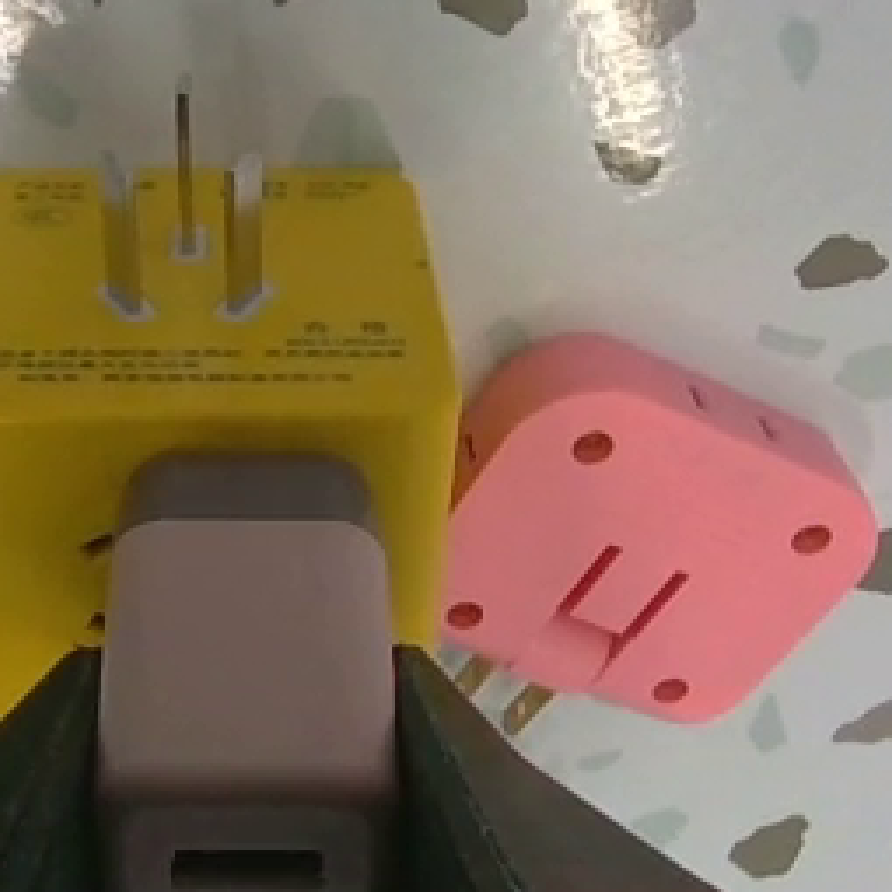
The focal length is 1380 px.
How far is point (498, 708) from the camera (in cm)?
25.0
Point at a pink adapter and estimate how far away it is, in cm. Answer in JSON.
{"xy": [659, 540], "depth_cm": 20.7}
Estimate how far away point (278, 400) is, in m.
0.143
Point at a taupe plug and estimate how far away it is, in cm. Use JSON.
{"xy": [243, 802], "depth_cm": 11.6}
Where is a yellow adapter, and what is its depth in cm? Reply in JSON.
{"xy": [183, 407], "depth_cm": 14.2}
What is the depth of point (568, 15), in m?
0.174
